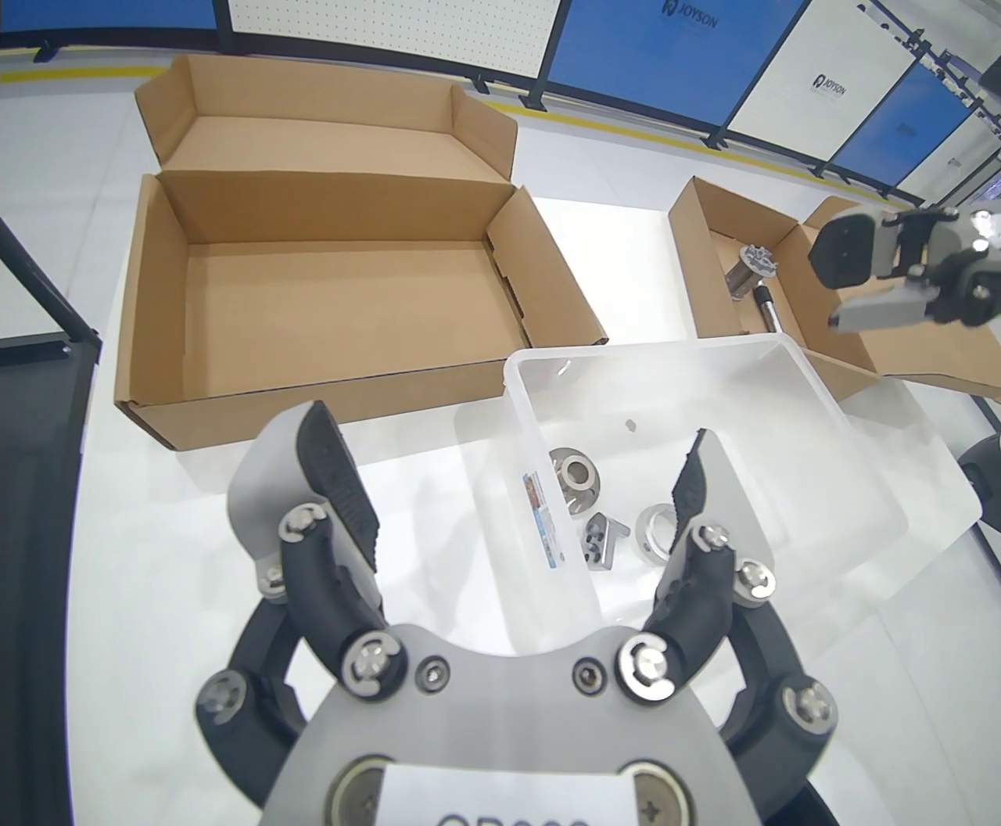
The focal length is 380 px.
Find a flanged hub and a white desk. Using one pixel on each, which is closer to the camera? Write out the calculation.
Flanged hub: at (575, 473), depth ≈ 30.9 cm
White desk: at (172, 532), depth ≈ 23.0 cm
Comparison: 23.0 < 30.9
Closer to the camera: white desk
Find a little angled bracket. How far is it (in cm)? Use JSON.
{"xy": [602, 536], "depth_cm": 28.9}
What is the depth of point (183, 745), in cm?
18.3
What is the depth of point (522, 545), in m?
0.28
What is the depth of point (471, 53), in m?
1.51
